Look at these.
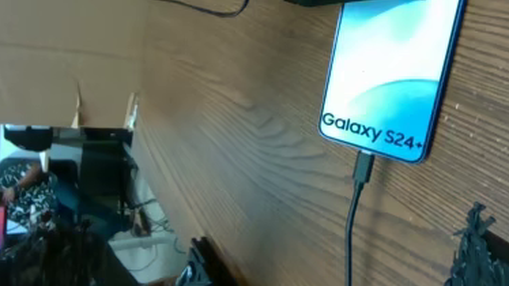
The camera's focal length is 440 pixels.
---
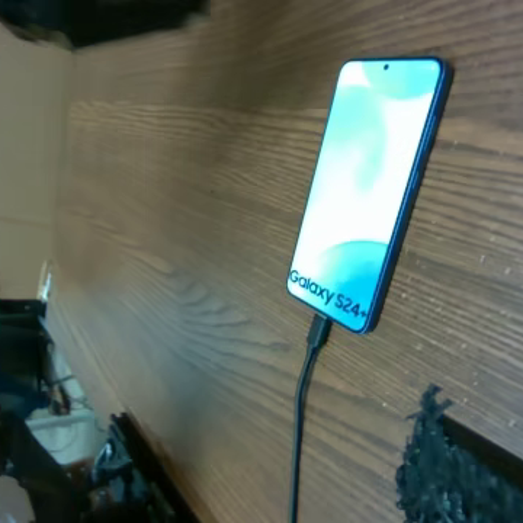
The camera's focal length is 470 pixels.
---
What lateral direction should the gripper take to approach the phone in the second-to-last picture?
right
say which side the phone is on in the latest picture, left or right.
right
